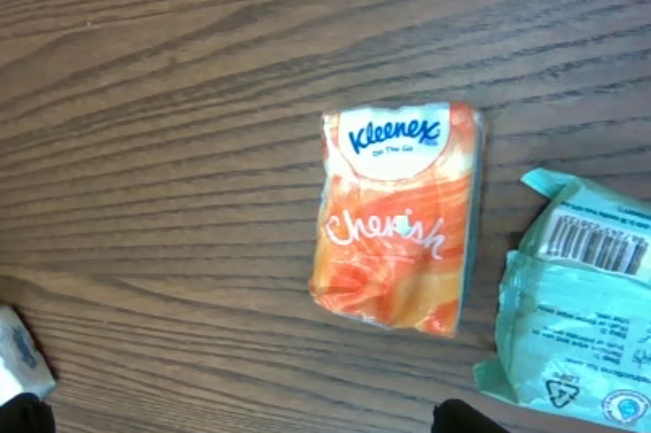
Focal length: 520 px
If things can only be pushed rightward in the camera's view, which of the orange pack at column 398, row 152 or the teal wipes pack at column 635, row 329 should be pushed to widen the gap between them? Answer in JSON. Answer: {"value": "the teal wipes pack"}
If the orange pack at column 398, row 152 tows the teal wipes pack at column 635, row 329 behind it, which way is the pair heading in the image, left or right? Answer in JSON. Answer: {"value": "left"}
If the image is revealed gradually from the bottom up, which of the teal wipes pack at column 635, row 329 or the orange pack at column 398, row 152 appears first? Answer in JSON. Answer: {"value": "the teal wipes pack"}
